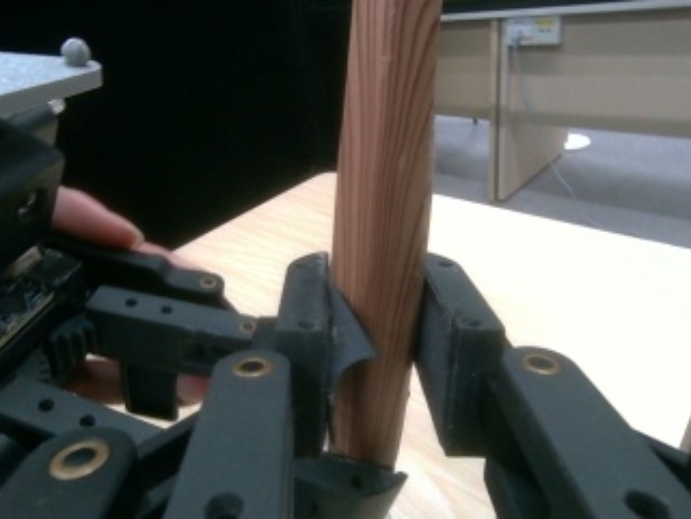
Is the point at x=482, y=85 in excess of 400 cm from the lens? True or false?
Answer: False.
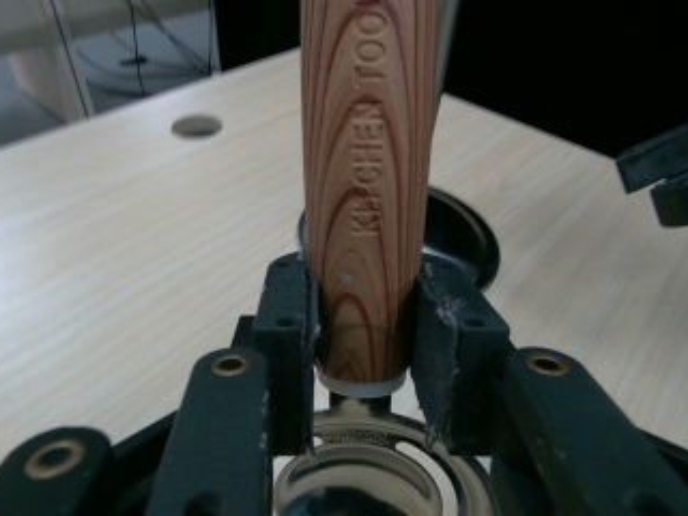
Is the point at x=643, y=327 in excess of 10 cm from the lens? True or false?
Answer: True.
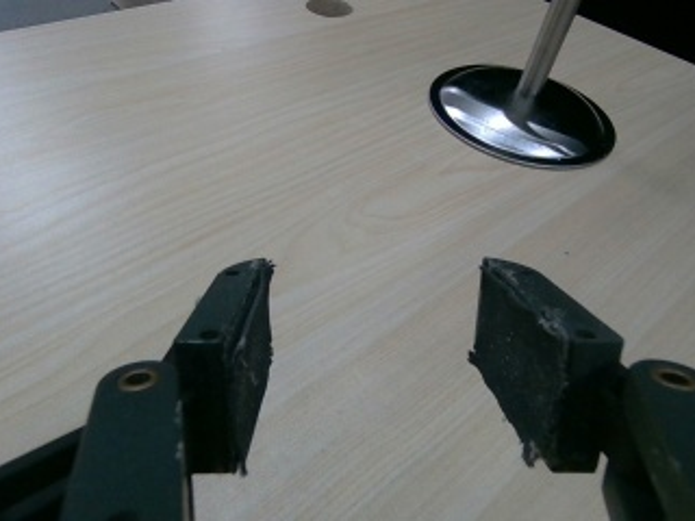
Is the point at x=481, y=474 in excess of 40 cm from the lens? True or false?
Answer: False.
